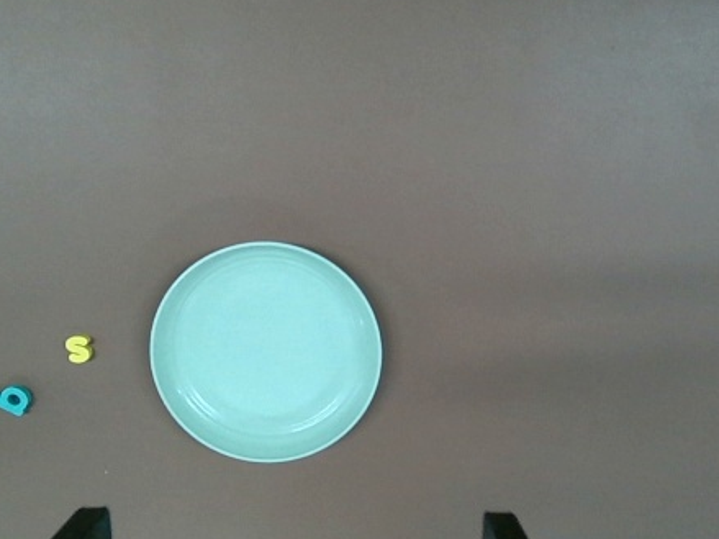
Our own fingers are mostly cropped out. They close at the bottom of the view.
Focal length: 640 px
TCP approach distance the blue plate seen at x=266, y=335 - 396 millimetres
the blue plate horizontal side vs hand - Left
